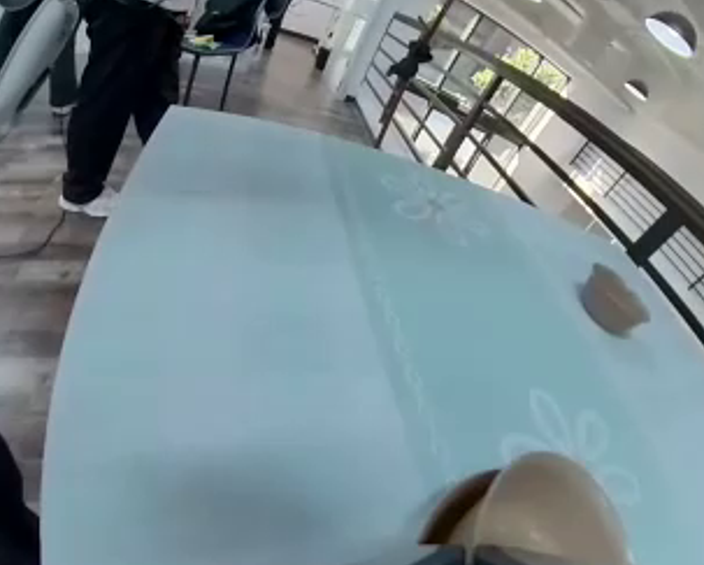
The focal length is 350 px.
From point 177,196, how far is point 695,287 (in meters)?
7.323

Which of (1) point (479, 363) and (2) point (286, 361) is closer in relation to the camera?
(2) point (286, 361)

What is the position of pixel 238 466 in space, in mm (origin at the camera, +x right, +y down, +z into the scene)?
(-60, 84, 159)

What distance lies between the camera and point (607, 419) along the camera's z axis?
0.840 ft

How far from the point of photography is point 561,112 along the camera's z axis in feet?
3.942

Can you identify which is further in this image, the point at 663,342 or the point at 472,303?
the point at 663,342

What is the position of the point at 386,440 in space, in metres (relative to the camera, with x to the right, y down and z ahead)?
(0.017, 0.090, 0.189)

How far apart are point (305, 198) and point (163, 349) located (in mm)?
209

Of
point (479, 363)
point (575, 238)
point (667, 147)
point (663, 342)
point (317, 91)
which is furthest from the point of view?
point (667, 147)

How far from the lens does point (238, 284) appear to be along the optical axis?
0.251m

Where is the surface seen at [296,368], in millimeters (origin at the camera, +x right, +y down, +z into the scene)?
(-35, 50, 212)

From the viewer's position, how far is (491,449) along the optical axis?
0.200m

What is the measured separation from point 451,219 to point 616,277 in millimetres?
269

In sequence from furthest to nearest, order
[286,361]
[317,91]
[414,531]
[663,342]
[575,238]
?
[317,91] > [575,238] > [663,342] > [286,361] > [414,531]

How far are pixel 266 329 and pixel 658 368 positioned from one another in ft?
1.726

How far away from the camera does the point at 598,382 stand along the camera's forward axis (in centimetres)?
29.6

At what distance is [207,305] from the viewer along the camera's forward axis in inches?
9.05

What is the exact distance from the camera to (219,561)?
12.4 centimetres

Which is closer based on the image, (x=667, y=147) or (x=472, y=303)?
(x=472, y=303)

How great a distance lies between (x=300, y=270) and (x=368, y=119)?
3.342 meters

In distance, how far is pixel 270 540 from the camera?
13.5 centimetres

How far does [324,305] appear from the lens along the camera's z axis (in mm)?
259

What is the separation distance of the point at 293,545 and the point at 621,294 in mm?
522
